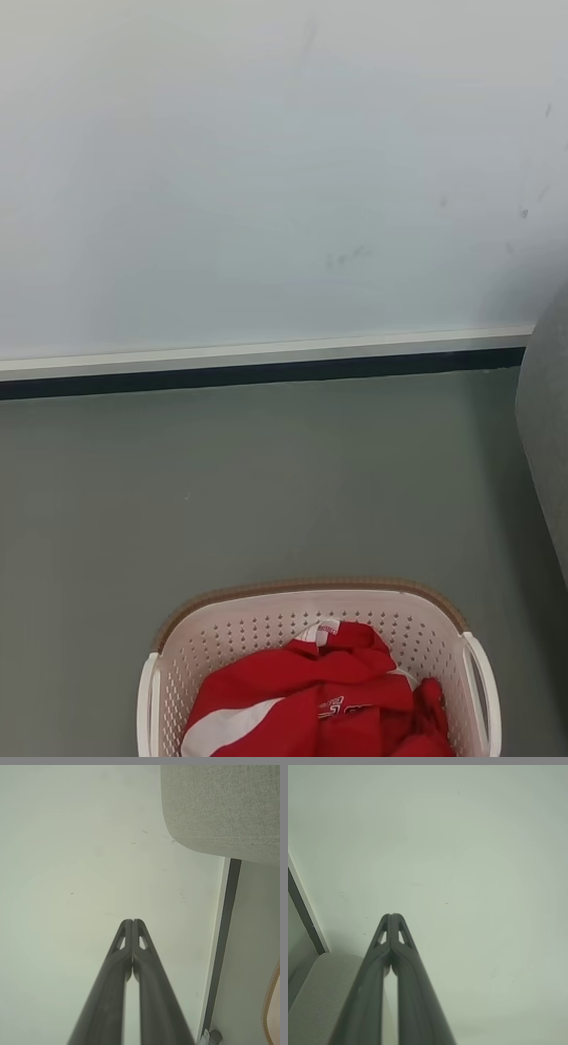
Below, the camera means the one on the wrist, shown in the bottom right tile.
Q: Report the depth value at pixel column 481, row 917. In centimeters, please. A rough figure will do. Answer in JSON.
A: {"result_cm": 64}
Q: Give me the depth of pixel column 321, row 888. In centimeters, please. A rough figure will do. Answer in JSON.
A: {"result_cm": 61}
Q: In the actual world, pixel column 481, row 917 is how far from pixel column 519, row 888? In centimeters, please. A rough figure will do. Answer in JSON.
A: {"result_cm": 13}
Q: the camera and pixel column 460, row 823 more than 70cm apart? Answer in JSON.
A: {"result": false}
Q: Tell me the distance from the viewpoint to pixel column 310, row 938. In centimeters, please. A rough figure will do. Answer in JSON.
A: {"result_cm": 71}
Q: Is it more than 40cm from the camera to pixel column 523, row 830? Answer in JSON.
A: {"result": true}
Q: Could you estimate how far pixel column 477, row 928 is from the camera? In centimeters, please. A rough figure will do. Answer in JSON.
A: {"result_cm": 67}
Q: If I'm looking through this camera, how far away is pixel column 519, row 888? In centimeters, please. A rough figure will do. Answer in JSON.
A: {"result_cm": 59}
